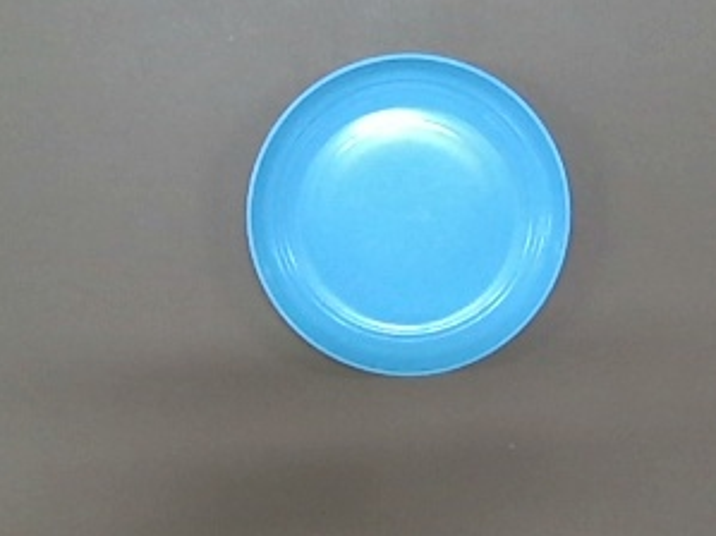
How far does the blue plate lie from the point of view of this shot?
approximately 58.9 cm
Quick check: width of the blue plate?
approximately 20.0 cm
